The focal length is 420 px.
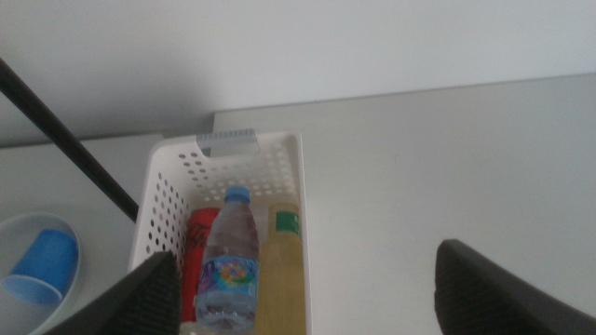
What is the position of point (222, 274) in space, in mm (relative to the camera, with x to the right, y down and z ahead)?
(-82, 107, 427)

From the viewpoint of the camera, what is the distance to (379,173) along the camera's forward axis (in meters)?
0.589

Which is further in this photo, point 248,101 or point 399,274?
point 248,101

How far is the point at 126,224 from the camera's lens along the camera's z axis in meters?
0.609

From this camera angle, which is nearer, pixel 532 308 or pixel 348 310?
pixel 532 308

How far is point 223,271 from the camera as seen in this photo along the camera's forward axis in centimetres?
43.0

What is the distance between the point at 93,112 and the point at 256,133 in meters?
0.364

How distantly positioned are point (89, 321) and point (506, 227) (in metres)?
0.530

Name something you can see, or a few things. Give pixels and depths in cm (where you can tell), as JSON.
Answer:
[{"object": "red can", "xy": [198, 245]}, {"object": "dustbin", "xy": [168, 199], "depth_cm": 50.2}, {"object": "thin black rod", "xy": [70, 150], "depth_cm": 39.7}, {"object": "blue cup", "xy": [43, 265], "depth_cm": 52.5}, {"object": "clear water bottle", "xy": [231, 265]}, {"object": "pale-yellow bottle", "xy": [282, 274], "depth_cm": 45.8}]

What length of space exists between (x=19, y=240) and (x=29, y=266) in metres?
0.111

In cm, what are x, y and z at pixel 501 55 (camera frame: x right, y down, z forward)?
(28.4, -16.3, 60.5)

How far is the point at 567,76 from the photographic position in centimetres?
62.5

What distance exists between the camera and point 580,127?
57.7 cm

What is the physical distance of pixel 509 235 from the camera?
514 mm

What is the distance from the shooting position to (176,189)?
1.727ft

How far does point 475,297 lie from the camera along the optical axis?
0.096m

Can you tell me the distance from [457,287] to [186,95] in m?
0.622

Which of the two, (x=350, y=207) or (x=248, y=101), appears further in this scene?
(x=248, y=101)
